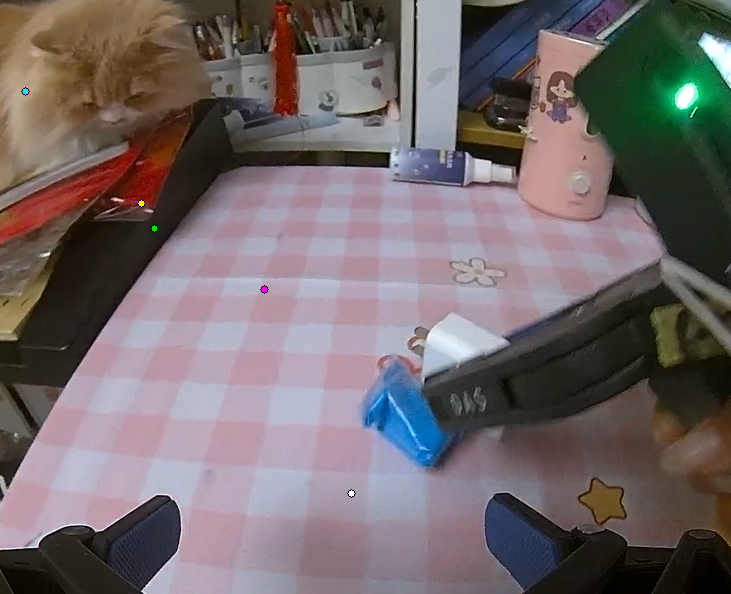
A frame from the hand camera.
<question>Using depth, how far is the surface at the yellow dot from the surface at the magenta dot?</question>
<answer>125 mm.</answer>
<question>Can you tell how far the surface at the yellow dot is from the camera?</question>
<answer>360 mm.</answer>
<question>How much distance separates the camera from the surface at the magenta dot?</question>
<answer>338 mm.</answer>
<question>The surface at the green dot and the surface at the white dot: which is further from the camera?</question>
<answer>The surface at the green dot.</answer>
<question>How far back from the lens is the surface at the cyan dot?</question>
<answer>324 mm.</answer>
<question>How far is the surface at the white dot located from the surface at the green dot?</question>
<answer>270 mm.</answer>
